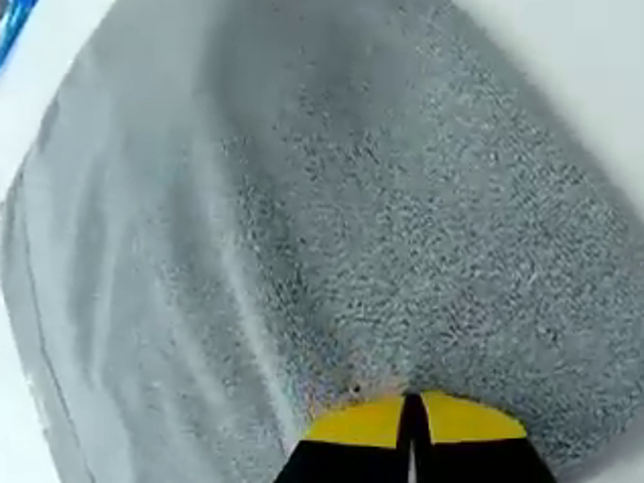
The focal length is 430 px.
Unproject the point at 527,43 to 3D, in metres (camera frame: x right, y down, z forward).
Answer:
(0.064, -0.064, 0.116)

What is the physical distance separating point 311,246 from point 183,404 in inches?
3.67

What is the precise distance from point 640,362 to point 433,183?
0.263ft

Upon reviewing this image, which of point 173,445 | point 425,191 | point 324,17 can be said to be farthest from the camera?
point 173,445

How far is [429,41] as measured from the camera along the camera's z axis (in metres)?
0.130

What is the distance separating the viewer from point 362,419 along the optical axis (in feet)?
0.318

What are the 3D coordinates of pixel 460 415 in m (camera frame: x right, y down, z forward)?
(0.030, 0.042, 0.092)

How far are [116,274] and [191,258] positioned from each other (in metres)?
0.062

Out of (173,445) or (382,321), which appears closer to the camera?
(382,321)

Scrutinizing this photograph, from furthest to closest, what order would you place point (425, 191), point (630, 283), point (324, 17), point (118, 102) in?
point (118, 102)
point (324, 17)
point (425, 191)
point (630, 283)

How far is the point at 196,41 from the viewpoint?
0.622ft

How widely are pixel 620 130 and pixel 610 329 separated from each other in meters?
0.059

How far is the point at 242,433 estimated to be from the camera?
0.151m

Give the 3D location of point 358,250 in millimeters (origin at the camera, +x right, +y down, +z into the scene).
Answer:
(11, 3, 134)

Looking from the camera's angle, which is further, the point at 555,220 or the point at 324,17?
the point at 324,17

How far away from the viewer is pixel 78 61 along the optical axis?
0.276 meters

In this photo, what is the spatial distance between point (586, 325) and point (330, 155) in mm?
96

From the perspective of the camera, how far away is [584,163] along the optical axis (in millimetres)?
104

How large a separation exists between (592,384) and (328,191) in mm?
101

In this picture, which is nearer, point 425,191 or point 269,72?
point 425,191

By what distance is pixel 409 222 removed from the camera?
127 millimetres

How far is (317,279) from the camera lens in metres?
0.140

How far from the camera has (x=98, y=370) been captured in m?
0.210
